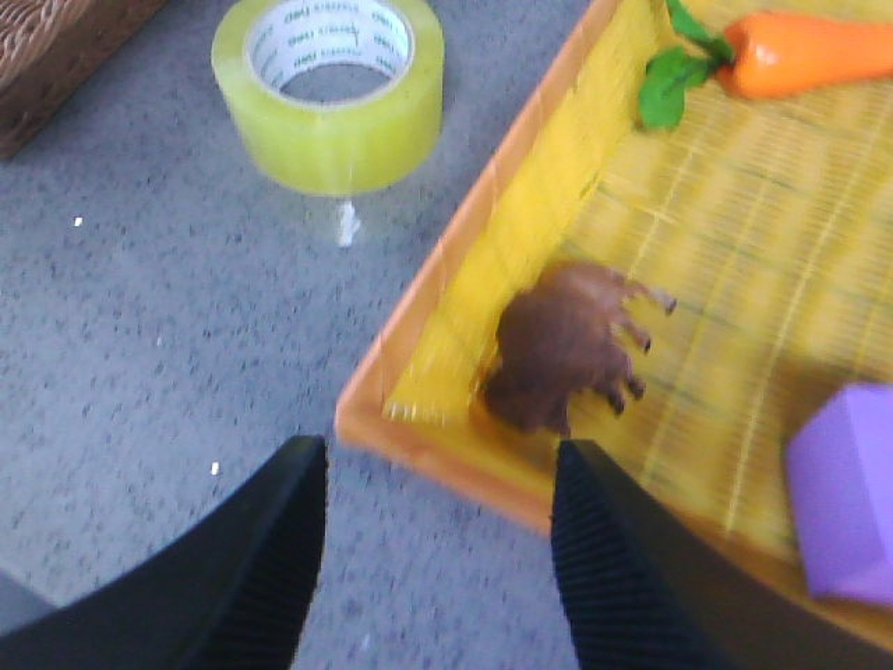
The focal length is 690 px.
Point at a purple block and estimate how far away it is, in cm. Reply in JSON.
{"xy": [839, 457], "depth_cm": 23.2}
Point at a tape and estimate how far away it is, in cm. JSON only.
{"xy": [345, 147], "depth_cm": 31.9}
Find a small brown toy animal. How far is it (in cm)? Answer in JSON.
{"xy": [560, 348], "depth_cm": 26.2}
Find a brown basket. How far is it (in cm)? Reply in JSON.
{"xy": [53, 41], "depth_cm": 34.0}
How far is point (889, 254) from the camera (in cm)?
32.6
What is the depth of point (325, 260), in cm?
33.2
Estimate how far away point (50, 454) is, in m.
0.287
